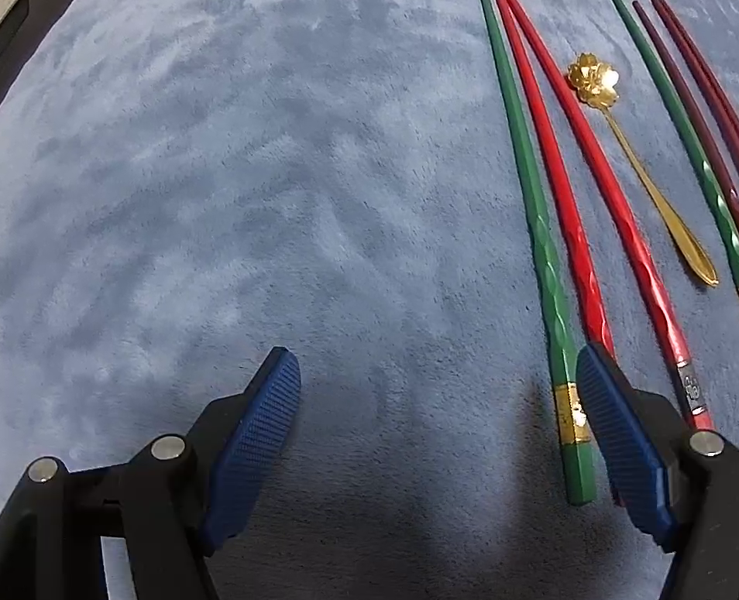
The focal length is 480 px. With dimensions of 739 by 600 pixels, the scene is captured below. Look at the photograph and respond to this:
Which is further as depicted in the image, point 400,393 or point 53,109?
point 53,109

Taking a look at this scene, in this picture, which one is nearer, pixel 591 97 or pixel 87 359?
pixel 87 359

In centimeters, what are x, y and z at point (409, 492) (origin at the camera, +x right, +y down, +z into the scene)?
(1.0, 5.8, 13.4)

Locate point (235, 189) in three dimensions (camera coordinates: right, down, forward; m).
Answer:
(-0.049, -0.039, 0.166)

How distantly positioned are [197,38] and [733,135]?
0.889ft

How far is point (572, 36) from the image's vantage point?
0.652 ft

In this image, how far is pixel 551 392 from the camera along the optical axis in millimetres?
143

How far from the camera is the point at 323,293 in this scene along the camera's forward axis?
0.506ft

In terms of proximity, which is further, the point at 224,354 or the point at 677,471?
the point at 224,354

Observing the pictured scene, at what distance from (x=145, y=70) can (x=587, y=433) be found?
0.231 m

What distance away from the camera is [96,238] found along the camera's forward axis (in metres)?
0.160

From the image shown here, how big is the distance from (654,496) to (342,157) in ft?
0.484

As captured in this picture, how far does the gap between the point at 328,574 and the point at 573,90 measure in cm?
21.4

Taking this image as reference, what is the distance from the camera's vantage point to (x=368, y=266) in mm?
157

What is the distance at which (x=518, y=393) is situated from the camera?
0.470 ft

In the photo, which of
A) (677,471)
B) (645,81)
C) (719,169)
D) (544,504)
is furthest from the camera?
(645,81)

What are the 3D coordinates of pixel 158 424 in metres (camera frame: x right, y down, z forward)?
(-0.069, 0.042, 0.140)

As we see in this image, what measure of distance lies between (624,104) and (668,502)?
0.617 feet

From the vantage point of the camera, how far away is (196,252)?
0.159 metres

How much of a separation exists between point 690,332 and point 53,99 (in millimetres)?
296

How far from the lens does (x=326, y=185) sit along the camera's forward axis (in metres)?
0.166

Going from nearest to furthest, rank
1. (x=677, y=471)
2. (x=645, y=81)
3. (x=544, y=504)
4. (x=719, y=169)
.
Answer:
(x=677, y=471) → (x=544, y=504) → (x=719, y=169) → (x=645, y=81)

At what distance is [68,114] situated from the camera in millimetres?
176
